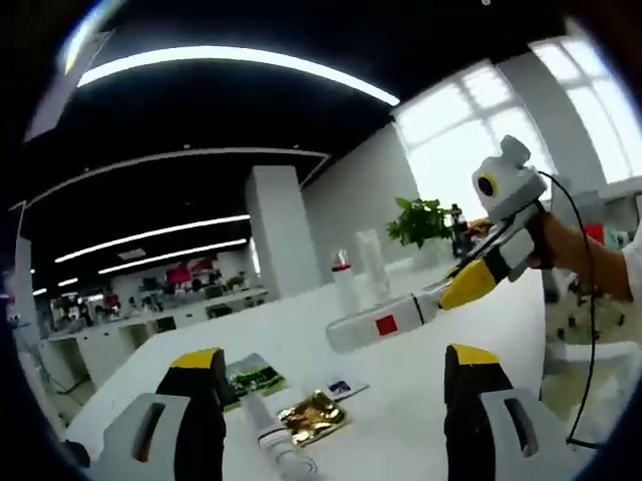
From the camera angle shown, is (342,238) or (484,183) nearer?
(484,183)

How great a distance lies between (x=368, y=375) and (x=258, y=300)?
3287 mm

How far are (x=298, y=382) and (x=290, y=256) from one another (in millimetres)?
2749

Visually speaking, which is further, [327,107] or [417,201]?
[327,107]

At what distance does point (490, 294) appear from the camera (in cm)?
34.5

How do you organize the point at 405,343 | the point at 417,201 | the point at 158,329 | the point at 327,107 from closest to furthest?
the point at 405,343 → the point at 417,201 → the point at 158,329 → the point at 327,107

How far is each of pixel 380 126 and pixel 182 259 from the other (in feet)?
16.59

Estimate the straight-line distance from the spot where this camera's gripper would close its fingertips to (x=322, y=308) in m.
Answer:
0.56

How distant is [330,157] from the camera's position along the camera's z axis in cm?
333.0

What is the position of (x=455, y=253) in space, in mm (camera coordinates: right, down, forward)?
(598, 2, 890)

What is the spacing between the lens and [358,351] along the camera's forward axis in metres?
0.30

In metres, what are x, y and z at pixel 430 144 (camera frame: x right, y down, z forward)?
(1.198, -1.290, 2.102)

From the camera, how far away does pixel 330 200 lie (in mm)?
3637

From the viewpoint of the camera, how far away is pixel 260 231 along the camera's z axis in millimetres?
2975

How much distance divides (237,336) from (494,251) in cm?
58.3

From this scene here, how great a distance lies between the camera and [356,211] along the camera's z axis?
319.0 cm

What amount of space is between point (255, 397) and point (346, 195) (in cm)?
332.6

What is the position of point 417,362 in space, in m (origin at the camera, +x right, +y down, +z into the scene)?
(0.107, 0.135, 0.221)

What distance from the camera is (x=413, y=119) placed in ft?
7.17

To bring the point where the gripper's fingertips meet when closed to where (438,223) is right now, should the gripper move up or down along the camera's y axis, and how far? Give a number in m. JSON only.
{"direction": "up", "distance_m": 0.188}

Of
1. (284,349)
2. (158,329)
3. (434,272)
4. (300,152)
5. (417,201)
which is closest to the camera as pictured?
(284,349)

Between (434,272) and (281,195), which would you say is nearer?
(434,272)

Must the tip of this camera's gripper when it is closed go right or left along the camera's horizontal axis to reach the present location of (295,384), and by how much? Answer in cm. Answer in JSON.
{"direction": "left", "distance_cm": 4.3}

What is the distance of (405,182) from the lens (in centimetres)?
245.4

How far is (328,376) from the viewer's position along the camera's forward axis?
0.24 metres

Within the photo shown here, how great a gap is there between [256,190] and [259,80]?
164.7cm

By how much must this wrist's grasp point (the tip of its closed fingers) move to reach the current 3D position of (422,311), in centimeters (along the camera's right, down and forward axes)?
(7.7, -0.3, 3.1)
